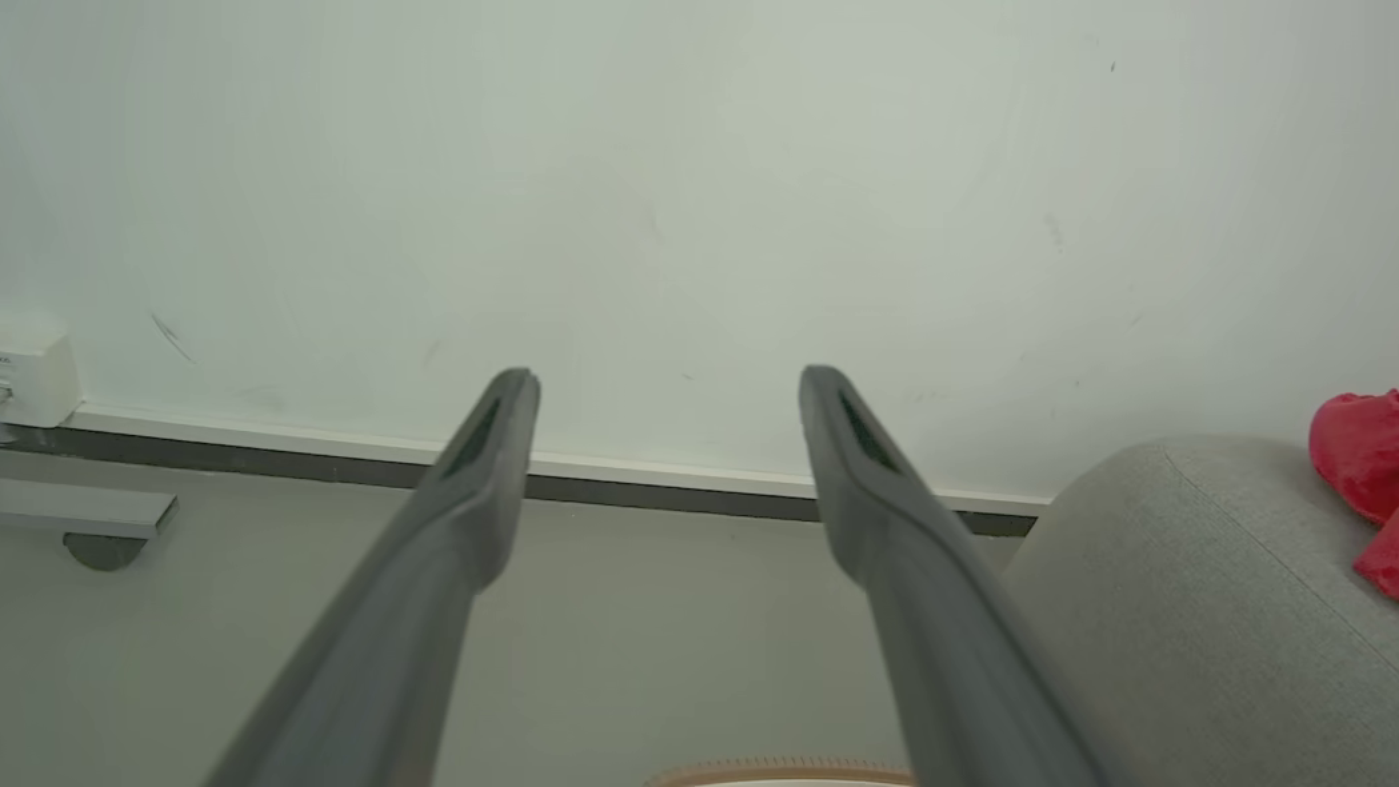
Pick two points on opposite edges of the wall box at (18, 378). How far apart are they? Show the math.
True size ~ 10.9 cm
Edges: (5, 320), (30, 425)
Size in the image = sqrt((30 - 5)**2 + (425 - 320)**2) = 108 px
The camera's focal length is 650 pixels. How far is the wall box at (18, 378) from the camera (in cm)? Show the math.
Distance from the camera = focal length * true size / size in the image = 650 * 10.9 / 108 = 65.6 cm
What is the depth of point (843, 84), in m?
0.600
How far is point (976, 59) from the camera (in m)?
0.598
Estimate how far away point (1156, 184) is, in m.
0.672
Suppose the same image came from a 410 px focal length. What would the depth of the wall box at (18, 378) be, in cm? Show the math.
Distance from the camera = focal length * true size / size in the image = 410 * 10.9 / 108 = 41.4 cm
